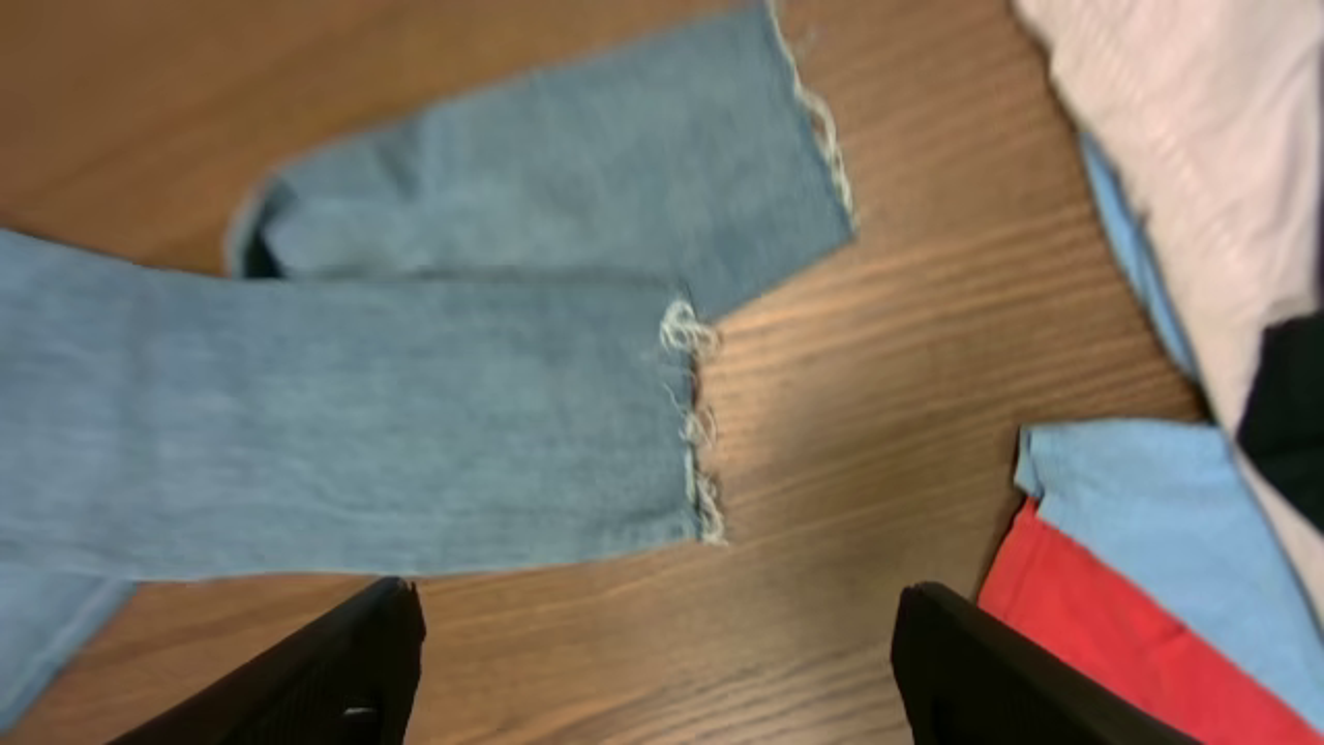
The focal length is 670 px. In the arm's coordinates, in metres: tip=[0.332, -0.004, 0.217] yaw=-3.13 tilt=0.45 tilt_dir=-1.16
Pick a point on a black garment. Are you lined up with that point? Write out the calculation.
Black garment: at (1279, 435)
Going straight down, the gripper lands at: (748, 436)
Error right in the image ~ 0.199 m
Error up in the image ~ 0.009 m
Image right, in the arm's axes = (cos(yaw), sin(yaw)) = (cos(-3.13), sin(-3.13)) = (-1.000, -0.012)
Image up, in the arm's axes = (-sin(yaw), cos(yaw)) = (0.012, -1.000)
Move = error right * image right + error up * image up = 0.199 * (-1.000, -0.012) + 0.009 * (0.012, -1.000) = (-0.199, -0.011) m
New position = tip + move = (0.332, -0.004) + (-0.199, -0.011) = (0.133, -0.015) m
Distance to move = sqrt((-0.199)**2 + (-0.011)**2) = 0.199 m
Lined up (within 0.02 m)? 0.199 >= 0.02, so no
